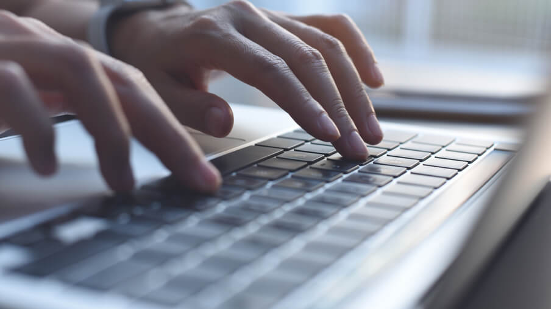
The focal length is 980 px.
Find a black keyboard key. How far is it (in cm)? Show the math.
Location: (66, 257)
Endpoints: (18, 272), (113, 241)
Size in the image = sqrt((113 - 18)**2 + (272 - 241)**2) = 100 px
Real size ~ 2.7 cm
Distance = focal length * real size / size in the image = 980 * 2.7 / 100 = 26.5 cm
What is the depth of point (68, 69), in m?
0.323
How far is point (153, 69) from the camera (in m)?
0.464
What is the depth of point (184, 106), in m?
0.425
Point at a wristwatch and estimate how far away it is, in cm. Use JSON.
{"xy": [127, 7], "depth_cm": 51.6}
